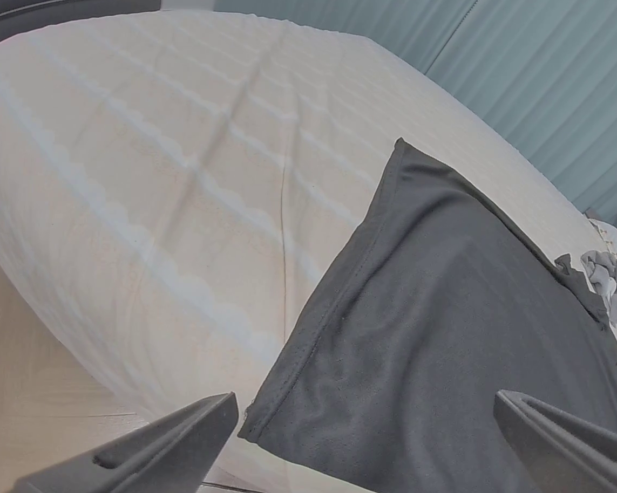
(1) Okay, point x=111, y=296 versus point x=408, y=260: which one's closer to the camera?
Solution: point x=111, y=296
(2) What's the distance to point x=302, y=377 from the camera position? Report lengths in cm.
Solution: 15.2
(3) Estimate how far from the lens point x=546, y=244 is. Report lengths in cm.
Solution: 44.4
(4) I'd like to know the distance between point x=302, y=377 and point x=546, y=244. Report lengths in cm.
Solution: 57.1
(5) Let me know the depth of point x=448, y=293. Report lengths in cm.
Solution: 23.5
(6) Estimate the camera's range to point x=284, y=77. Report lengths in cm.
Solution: 40.3
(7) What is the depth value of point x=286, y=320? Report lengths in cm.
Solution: 17.5
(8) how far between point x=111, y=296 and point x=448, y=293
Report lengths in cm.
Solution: 26.1
